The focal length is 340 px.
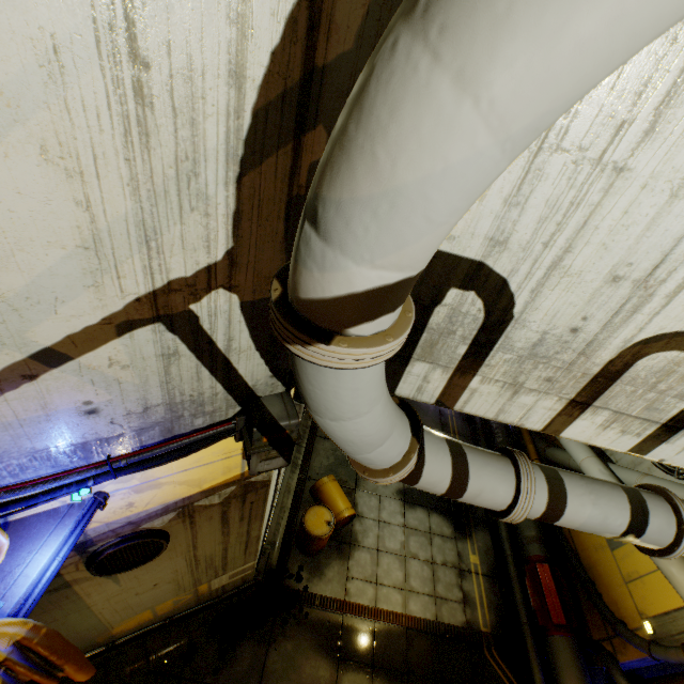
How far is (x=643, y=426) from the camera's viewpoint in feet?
9.84

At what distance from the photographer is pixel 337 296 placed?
122cm

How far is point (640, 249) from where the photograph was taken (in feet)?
6.91

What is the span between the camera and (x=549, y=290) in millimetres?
2340

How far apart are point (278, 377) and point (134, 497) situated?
6.34 feet

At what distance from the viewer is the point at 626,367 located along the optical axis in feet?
8.67

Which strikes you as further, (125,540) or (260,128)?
(125,540)

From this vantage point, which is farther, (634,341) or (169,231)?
(634,341)

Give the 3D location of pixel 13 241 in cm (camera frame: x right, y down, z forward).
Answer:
(-160, -49, 166)

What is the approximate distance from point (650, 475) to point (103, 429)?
983 cm

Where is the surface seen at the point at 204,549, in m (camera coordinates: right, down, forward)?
(-2.02, 3.06, 5.04)

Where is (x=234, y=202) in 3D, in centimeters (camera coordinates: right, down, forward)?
(-63, -82, 202)

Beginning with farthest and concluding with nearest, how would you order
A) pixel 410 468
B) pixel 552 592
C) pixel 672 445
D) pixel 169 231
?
pixel 552 592 > pixel 672 445 > pixel 410 468 > pixel 169 231

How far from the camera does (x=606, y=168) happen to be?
1.87 m

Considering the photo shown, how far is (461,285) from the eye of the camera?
2402mm

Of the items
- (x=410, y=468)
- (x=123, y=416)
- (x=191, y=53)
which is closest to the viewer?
(x=191, y=53)

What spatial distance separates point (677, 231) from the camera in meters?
2.02

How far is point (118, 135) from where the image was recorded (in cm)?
158

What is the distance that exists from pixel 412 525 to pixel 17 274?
10.3m

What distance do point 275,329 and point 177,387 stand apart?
68.1 inches

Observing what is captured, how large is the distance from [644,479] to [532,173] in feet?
27.6

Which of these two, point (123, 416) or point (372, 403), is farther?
point (123, 416)

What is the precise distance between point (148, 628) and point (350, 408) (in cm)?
714
